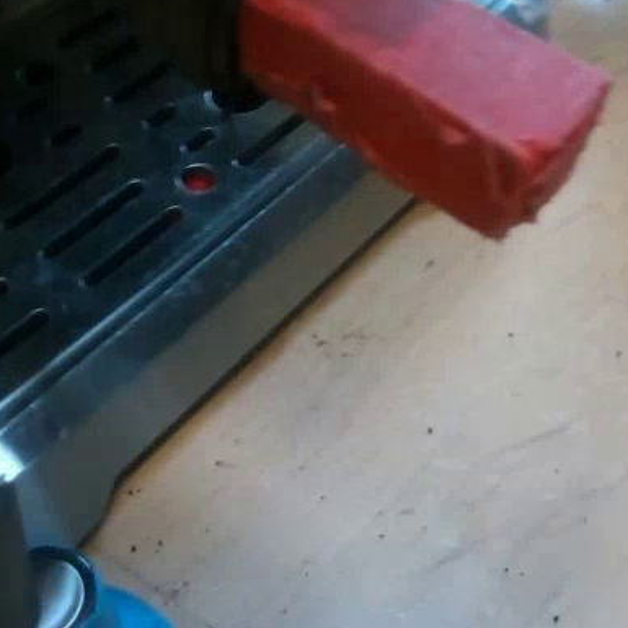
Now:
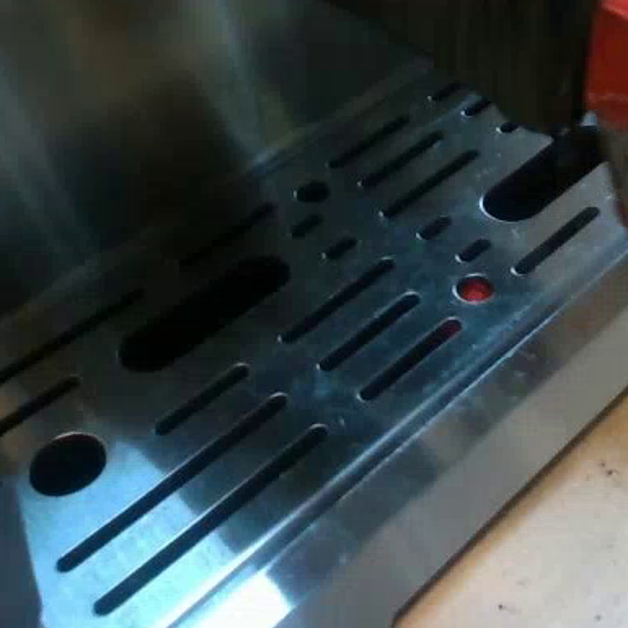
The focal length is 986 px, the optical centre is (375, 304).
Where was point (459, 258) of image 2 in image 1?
[184, 148]
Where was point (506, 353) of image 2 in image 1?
[223, 242]
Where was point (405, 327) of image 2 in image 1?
[129, 215]
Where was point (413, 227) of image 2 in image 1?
[140, 115]
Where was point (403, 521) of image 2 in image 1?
[123, 396]
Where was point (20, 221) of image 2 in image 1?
out of view
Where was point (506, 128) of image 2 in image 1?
hidden
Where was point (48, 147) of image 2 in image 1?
out of view
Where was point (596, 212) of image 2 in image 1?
hidden
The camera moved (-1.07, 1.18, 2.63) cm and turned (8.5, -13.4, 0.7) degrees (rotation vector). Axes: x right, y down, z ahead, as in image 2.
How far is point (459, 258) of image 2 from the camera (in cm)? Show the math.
In image 1: (184, 148)
Lens distortion: small
Without the rotation = (184, 148) rotated by (-8.5, 13.4, -0.7) degrees = (417, 298)
Parallax in x = 417 - 459 = -42 px
Pixels from centre = 417 - 375 = 42 px
Depth = (focal length * move right - pixels from centre * move ahead) / parallax = (986 * (-1.07) - 42 * 2.63) / (-42) = (-1055.02 - 110.46) / (-42) = -1165.48 / (-42) = 27.7 cm
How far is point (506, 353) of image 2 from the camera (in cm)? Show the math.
In image 1: (223, 242)
Lens distortion: small
Without the rotation = (223, 242) rotated by (-8.5, 13.4, -0.7) degrees = (455, 390)
Parallax in x = 455 - 506 = -51 px
Pixels from centre = 455 - 375 = 80 px
Depth = (focal length * move right - pixels from centre * move ahead) / parallax = (986 * (-1.07) - 80 * 2.63) / (-51) = (-1055.02 - 210.4) / (-51) = -1265.42 / (-51) = 24.8 cm
